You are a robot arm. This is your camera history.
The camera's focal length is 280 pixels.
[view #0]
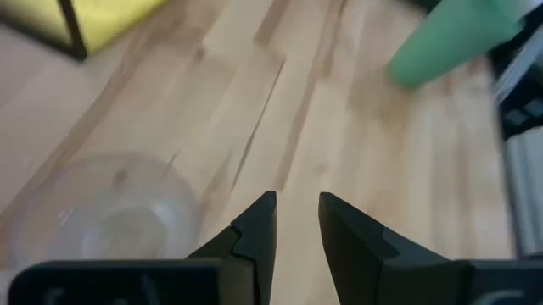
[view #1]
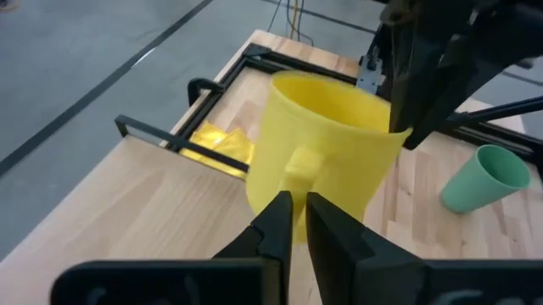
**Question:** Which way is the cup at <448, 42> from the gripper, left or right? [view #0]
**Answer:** right

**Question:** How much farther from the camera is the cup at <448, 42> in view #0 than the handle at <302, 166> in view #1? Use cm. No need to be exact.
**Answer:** 19 centimeters

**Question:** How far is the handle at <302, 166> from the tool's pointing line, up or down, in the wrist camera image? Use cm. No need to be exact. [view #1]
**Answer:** up by 1 centimeter

